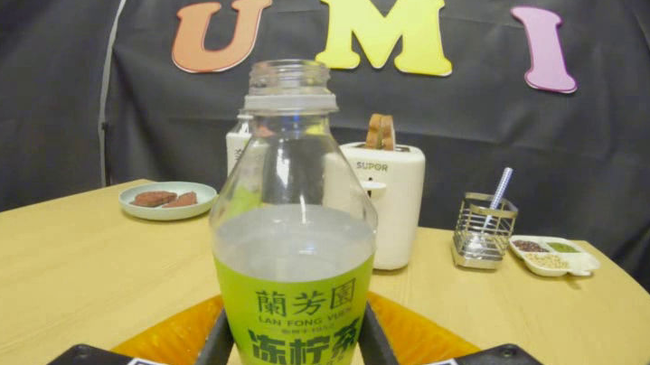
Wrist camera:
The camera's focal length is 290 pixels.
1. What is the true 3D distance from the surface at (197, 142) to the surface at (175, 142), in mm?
About 80 mm.
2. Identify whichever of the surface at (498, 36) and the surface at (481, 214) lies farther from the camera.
The surface at (498, 36).
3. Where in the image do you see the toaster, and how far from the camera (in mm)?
(391, 203), 306 mm
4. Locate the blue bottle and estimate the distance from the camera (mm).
Not in this picture.
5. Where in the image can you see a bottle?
(294, 247)
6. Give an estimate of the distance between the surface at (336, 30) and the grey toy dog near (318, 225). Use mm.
Not in view.
